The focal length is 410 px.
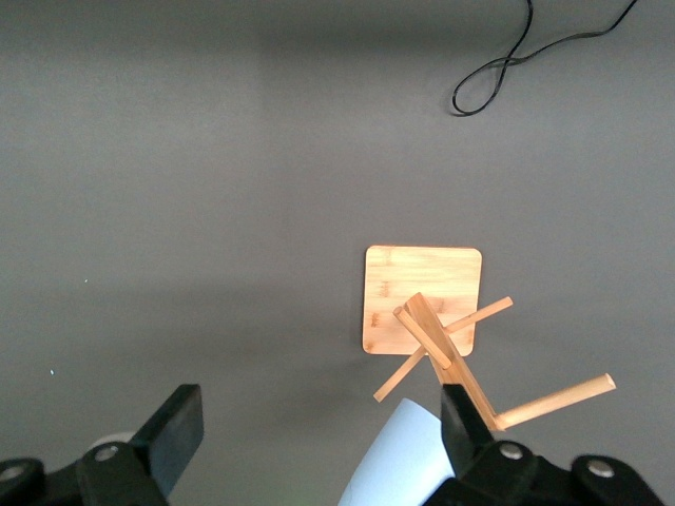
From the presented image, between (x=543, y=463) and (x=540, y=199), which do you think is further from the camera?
(x=540, y=199)

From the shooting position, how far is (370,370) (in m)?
0.61

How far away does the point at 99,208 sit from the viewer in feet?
1.86

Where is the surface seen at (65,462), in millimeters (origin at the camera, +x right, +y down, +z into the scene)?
(-440, 333, 648)

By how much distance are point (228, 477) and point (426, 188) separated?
21.53 inches

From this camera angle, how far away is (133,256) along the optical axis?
0.58 metres

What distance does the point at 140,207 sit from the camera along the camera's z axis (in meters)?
0.57

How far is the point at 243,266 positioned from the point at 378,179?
22.5cm

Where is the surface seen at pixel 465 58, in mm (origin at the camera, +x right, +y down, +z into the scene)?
(162, -254, 525)

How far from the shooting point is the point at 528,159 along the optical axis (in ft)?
1.80

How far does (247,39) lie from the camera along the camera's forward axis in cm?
52.3

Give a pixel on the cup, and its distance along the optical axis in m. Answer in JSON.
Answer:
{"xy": [396, 468], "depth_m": 0.282}

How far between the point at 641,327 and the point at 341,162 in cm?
50.3

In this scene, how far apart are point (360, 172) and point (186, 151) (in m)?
0.24

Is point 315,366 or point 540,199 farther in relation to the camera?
point 315,366

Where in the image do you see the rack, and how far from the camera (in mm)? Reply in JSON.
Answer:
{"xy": [422, 300], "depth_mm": 553}

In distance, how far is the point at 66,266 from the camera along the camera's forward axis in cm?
58.4

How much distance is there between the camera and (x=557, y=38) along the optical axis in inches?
20.45

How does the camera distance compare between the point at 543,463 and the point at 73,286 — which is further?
the point at 73,286
